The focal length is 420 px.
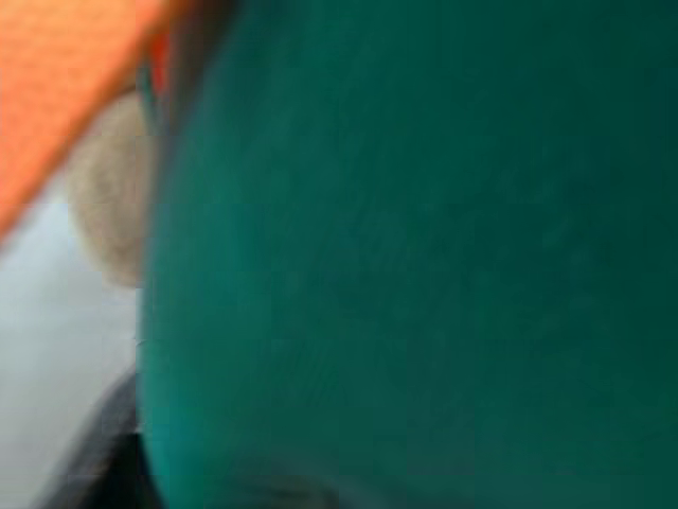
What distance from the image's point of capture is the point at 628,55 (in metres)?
0.033

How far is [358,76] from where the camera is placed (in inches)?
1.45

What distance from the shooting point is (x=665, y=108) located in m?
0.034

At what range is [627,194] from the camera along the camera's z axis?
1.42 inches

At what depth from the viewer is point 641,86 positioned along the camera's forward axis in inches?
1.33

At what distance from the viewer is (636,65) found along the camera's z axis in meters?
0.033
